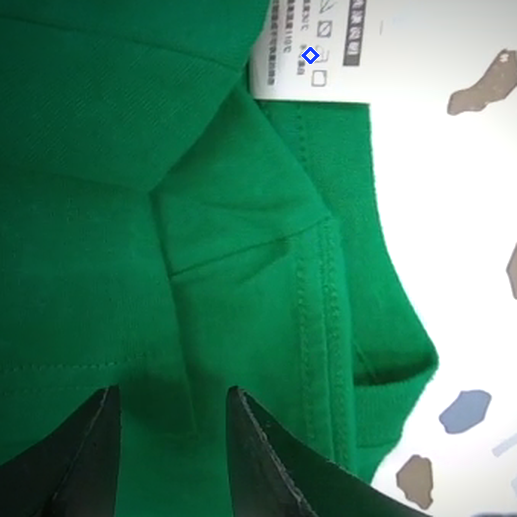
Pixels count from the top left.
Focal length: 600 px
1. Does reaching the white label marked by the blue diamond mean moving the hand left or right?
Looks like right.
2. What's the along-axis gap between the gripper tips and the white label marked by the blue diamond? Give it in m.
0.057 m along the approach axis.
